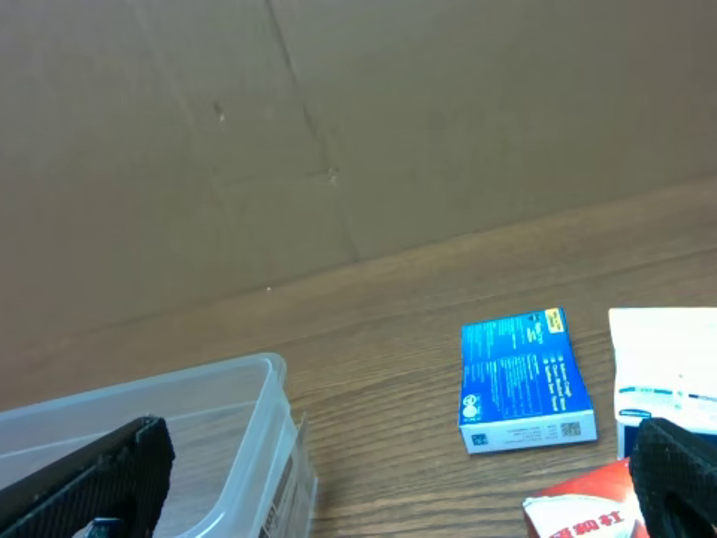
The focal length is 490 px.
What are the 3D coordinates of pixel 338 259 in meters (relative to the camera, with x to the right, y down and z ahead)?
(-0.025, -0.013, 0.644)

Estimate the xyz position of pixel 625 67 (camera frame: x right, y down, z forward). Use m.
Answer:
(0.295, -0.222, 0.511)

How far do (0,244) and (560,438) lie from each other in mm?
732

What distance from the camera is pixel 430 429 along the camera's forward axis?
13.73 inches

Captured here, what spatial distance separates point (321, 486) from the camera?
0.336 meters

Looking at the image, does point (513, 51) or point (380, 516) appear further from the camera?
point (513, 51)

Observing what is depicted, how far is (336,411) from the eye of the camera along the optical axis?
40.0cm

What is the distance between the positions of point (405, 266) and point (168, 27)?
1.239 ft

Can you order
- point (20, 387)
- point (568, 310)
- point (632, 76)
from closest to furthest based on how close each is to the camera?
point (568, 310) < point (632, 76) < point (20, 387)

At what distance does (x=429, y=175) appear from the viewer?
58.3cm

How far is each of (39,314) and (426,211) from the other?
574 mm

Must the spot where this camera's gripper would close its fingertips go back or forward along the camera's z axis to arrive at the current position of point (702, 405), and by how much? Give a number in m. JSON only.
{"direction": "forward", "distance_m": 0.132}

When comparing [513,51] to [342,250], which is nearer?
[513,51]

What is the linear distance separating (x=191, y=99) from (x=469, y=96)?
0.319 metres

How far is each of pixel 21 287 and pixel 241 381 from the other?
562 mm

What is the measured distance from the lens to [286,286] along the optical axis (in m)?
0.663

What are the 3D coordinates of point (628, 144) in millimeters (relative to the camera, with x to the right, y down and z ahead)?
(317, -147, 544)

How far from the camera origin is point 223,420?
33.1 cm

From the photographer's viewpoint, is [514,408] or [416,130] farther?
[416,130]

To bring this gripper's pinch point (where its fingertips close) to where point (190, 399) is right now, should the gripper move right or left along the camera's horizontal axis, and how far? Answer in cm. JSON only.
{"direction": "left", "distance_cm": 11.7}

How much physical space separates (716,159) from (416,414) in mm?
484

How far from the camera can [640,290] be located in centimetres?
40.7

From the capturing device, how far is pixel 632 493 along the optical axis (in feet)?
0.736

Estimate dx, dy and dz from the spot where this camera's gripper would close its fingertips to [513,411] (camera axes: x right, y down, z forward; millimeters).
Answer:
(90, 55, 203)

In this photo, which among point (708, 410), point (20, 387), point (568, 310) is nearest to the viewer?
point (708, 410)

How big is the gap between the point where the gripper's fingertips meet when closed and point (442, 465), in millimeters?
247

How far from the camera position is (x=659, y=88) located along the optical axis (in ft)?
1.692
